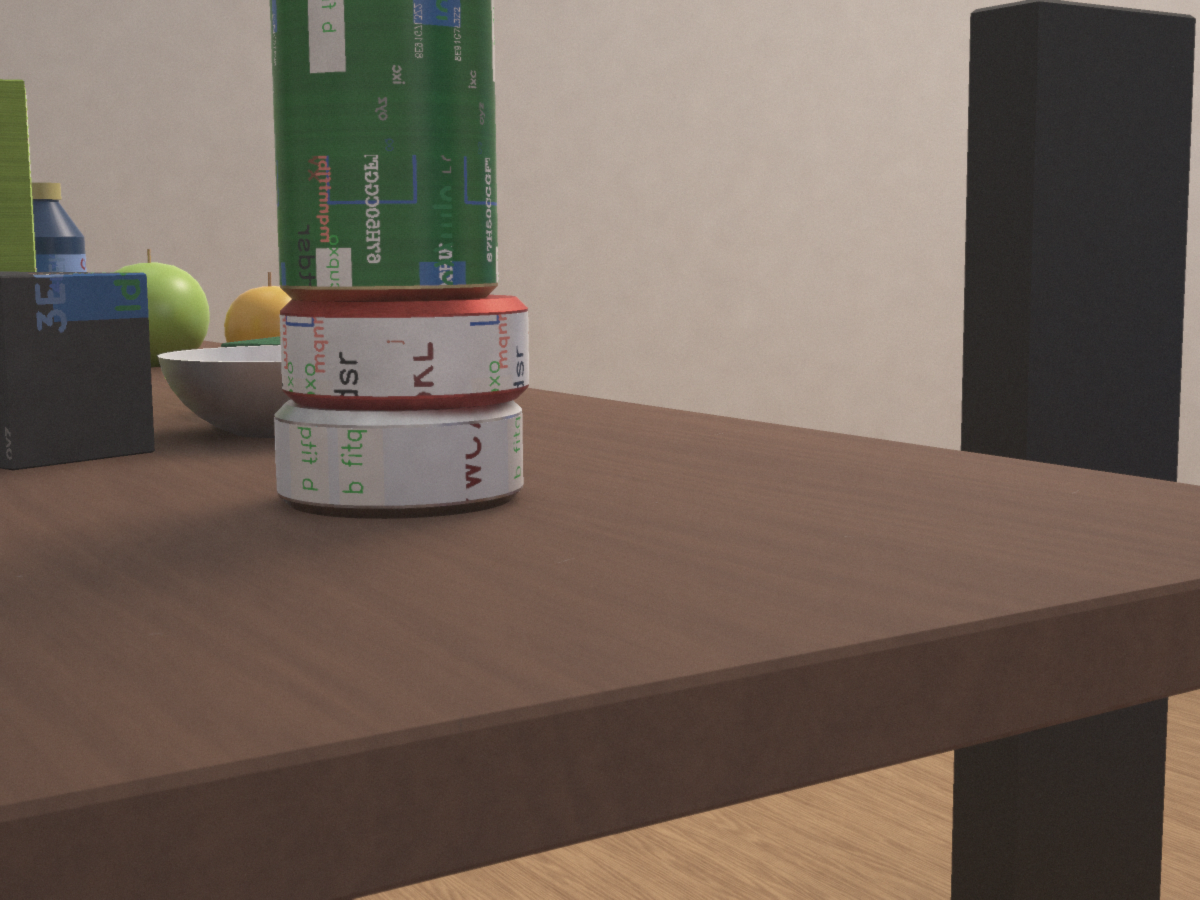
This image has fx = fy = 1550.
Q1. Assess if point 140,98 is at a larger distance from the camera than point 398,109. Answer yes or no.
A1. yes

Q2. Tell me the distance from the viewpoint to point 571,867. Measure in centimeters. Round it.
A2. 208

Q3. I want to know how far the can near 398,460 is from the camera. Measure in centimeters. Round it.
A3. 50

